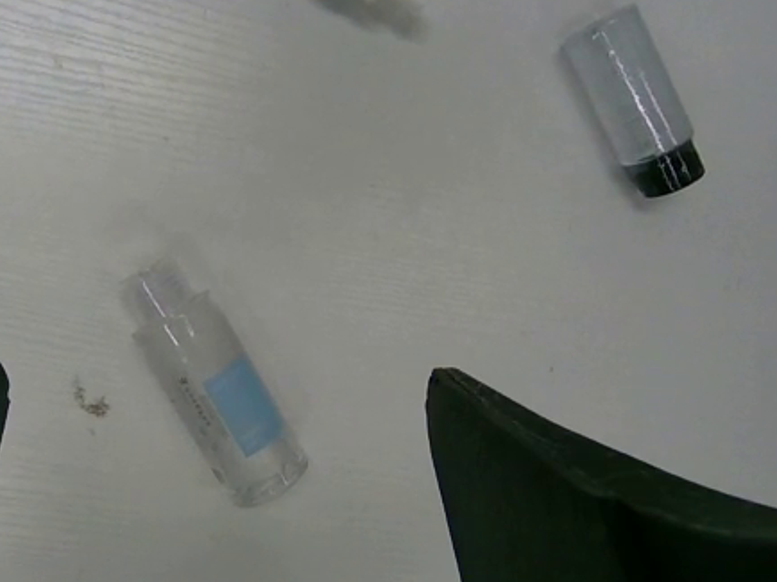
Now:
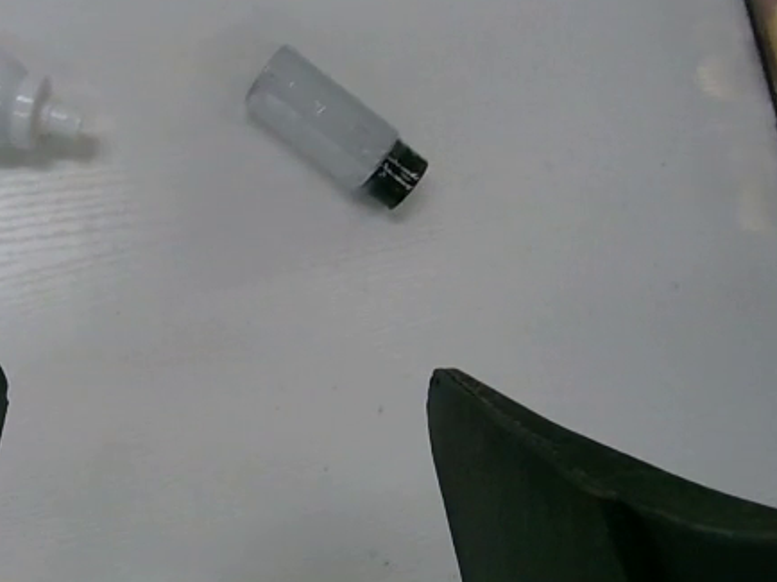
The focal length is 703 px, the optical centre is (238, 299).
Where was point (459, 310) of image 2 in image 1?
[654, 312]
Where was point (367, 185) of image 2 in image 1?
[638, 167]
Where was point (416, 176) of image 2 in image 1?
[690, 178]
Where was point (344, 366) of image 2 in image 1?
[539, 317]
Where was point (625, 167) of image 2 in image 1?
out of view
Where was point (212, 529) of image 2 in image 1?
[373, 406]
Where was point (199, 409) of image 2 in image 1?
[406, 300]
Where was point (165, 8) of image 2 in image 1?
out of view
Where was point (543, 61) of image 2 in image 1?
out of view
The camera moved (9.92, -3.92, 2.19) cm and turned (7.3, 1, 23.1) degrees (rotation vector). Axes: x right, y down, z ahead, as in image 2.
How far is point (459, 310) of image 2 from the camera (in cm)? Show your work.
Match in image 1: (654, 312)
Lens distortion: small
Without the rotation = (654, 312) rotated by (-7.3, -1, -23.1) degrees = (626, 239)
Disparity in x = 626 - 459 = 167 px
Pixels from centre = 626 - 238 = 388 px
Depth = (focal length × move right - pixels from centre × move ahead) / disparity = (703 × 9.92 - 388 × 2.19) / 167 = (6973.76 - 849.72) / 167 = 6124.04 / 167 = 36.7 cm
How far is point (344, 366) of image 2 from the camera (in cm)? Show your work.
Match in image 1: (539, 317)
Lens distortion: small
Without the rotation = (539, 317) rotated by (-7.3, -1, -23.1) degrees = (526, 287)
Disparity in x = 526 - 344 = 182 px
Pixels from centre = 526 - 238 = 288 px
Depth = (focal length × move right - pixels from centre × move ahead) / disparity = (703 × 9.92 - 288 × 2.19) / 182 = (6973.76 - 630.72) / 182 = 6343.04 / 182 = 34.9 cm
